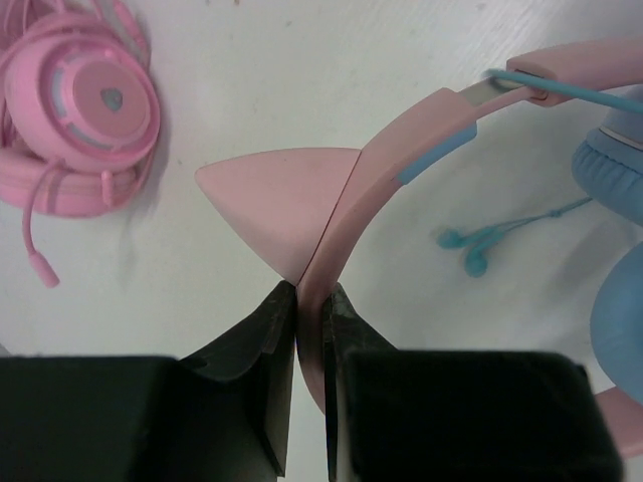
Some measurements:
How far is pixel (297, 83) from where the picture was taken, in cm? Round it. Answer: 29 cm
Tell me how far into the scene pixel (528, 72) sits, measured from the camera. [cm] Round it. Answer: 10 cm
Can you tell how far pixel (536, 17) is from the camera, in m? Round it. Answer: 0.22 m
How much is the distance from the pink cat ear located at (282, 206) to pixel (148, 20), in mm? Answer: 300 mm
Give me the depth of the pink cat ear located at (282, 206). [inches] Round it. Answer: 5 in
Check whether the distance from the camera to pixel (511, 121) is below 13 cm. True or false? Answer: False
